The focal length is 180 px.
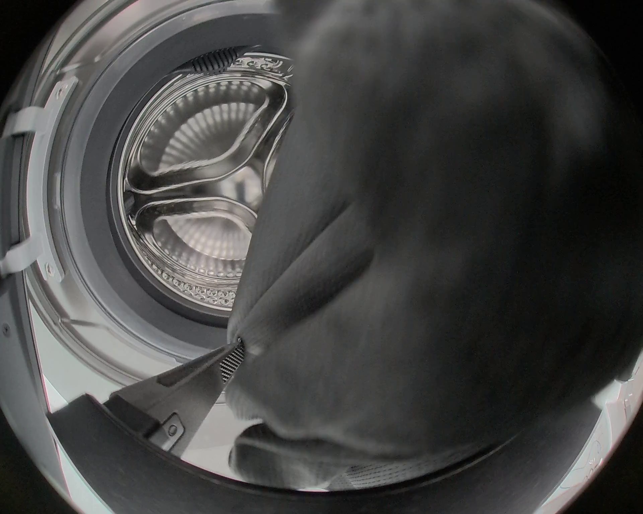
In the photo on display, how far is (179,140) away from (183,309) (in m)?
0.339

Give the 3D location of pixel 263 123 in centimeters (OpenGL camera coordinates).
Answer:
(-13.3, 29.5, -31.7)

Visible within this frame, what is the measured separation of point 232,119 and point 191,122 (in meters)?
0.087

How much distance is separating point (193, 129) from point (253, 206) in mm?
217

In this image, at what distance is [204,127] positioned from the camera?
0.267m

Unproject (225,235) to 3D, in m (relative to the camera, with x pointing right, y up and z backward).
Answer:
(-0.221, 0.047, -0.363)

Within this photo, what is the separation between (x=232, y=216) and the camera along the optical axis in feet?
1.147

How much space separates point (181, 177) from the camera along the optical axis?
268mm

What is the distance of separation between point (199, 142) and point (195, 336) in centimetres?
36.3

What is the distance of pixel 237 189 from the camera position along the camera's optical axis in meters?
0.331

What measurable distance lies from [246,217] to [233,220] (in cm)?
3.0

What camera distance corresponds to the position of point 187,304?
0.157 meters

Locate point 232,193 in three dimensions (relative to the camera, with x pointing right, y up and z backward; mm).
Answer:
(-190, 132, -331)

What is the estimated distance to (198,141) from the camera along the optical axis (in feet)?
0.884

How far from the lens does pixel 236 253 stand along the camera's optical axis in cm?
38.2

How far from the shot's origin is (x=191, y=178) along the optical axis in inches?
10.94

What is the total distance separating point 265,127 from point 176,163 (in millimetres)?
203

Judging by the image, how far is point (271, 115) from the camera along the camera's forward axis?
0.319 m
